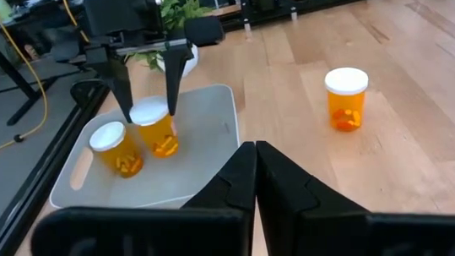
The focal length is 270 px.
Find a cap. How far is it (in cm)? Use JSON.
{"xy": [149, 109], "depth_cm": 32.5}
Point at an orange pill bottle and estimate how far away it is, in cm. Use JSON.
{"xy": [347, 79], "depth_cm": 30.7}
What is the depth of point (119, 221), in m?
0.04
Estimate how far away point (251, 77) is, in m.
0.47
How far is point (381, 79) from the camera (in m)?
0.38
